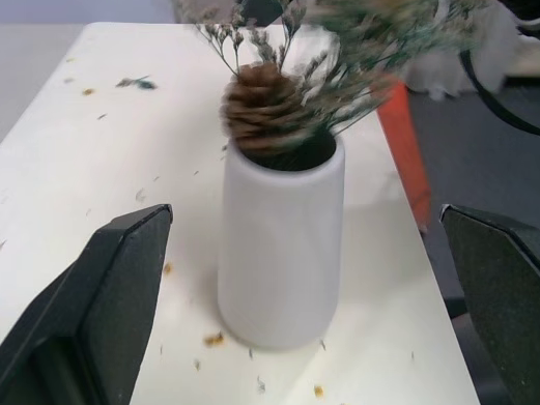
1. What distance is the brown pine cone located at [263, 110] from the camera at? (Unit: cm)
~16.2 centimetres
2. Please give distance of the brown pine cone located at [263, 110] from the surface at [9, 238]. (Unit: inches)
~10.1 inches
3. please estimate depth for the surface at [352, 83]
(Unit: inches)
~5.9 inches
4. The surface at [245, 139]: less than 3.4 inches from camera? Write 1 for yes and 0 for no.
0
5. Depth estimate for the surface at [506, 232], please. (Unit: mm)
~80 millimetres
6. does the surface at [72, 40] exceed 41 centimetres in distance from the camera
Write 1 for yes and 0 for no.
1
